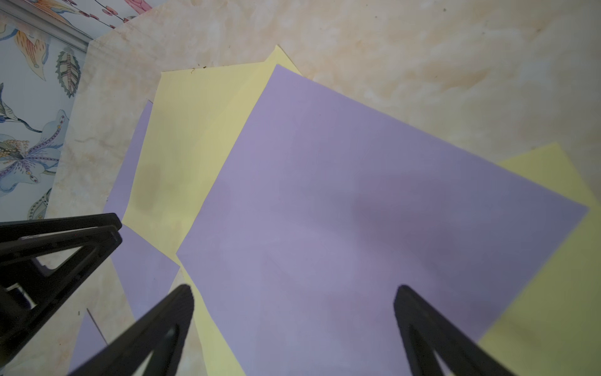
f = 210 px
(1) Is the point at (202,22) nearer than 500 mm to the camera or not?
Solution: yes
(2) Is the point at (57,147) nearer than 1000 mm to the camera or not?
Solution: yes
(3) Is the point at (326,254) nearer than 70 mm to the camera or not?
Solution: no
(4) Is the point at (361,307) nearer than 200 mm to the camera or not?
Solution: yes
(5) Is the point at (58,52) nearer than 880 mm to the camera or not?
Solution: yes
